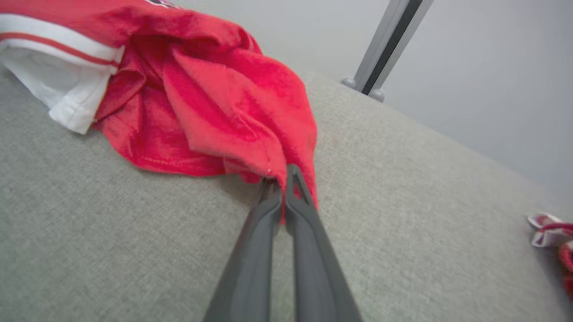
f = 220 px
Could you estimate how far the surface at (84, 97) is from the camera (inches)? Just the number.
5.1
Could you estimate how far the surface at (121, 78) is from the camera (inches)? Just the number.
5.3
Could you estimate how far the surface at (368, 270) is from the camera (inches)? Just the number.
4.9
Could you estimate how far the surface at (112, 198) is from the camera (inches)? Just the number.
4.9
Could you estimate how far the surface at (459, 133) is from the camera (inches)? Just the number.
19.7
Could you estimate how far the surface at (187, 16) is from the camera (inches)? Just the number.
4.6
